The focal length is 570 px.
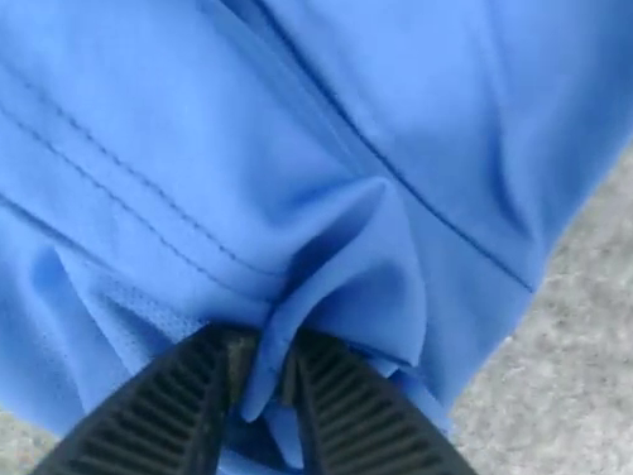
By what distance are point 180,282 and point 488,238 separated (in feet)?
0.241

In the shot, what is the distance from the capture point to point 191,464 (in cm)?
8.8

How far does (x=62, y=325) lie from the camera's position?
0.450 feet

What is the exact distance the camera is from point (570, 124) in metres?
0.131

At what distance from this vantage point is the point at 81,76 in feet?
0.385

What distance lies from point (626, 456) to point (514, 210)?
99mm

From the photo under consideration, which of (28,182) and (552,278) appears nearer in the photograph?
(28,182)

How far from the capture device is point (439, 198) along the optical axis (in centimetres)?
13.5

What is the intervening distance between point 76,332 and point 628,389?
154 millimetres

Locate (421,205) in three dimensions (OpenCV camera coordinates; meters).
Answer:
(0.025, -0.008, 0.136)

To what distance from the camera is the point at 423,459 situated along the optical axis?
8.8 centimetres

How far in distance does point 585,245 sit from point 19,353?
0.146 m

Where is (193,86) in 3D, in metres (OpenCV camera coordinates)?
(-0.025, -0.031, 0.117)

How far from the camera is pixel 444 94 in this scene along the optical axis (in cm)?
12.8

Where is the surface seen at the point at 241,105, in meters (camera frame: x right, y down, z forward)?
(-0.016, -0.028, 0.119)

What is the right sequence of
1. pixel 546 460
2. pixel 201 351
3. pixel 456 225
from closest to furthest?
pixel 201 351 < pixel 456 225 < pixel 546 460

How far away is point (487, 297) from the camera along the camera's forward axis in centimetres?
14.4

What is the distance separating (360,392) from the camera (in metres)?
0.104

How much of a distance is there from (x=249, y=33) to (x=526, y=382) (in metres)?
0.122

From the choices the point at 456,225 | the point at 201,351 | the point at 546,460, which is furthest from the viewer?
the point at 546,460

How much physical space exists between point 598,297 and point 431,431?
0.088 meters

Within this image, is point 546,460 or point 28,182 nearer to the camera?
point 28,182

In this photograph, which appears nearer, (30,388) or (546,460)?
(30,388)
